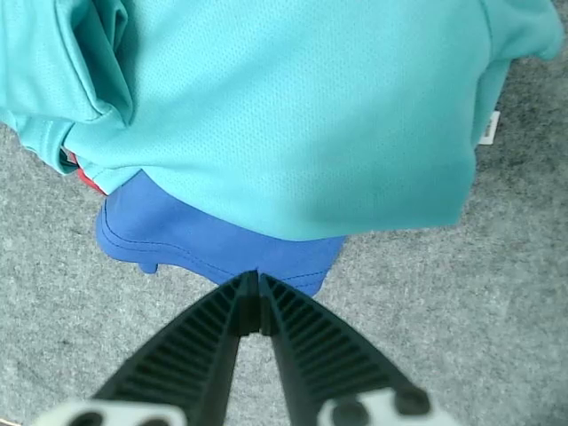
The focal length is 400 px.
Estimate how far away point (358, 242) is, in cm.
23.2
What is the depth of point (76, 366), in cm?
28.7
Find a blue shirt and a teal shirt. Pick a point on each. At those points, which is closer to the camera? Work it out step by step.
Blue shirt: pixel (177, 232), depth: about 19.7 cm
Teal shirt: pixel (292, 115), depth: about 14.0 cm
Comparison: 14.0 < 19.7
Closer: teal shirt
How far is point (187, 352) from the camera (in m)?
0.093
